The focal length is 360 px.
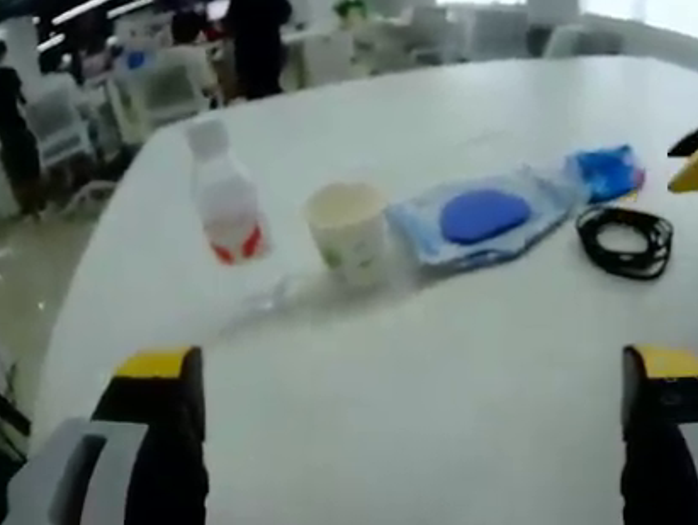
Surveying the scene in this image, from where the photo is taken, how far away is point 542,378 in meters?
0.225

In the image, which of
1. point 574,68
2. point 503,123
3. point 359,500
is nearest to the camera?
point 359,500

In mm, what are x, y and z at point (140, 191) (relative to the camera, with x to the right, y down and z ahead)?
(-393, -111, 580)

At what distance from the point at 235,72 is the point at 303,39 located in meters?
0.679

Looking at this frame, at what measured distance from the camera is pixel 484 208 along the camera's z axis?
1.231ft

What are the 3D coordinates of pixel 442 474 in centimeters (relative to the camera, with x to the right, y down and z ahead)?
(5.1, 13.6, 19.3)

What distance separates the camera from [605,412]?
0.189 metres

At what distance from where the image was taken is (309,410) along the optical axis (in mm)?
245

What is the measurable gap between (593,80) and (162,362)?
3.951ft

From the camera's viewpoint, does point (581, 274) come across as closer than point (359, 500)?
No

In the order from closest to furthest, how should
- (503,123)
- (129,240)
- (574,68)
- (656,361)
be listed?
(656,361)
(129,240)
(503,123)
(574,68)

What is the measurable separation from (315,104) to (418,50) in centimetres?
225.6

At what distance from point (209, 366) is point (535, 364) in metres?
0.258

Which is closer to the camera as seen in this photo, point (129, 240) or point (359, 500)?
point (359, 500)

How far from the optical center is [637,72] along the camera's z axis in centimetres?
92.2

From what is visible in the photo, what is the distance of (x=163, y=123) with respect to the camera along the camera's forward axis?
6.976 ft

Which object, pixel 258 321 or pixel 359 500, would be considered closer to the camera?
pixel 359 500

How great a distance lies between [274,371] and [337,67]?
3.064 metres

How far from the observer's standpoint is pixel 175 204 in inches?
20.37

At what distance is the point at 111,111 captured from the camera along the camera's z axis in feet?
8.548

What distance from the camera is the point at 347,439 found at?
22.4 cm

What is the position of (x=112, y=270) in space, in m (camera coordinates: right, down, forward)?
(-0.314, 0.026, 0.404)

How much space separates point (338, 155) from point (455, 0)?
4069mm
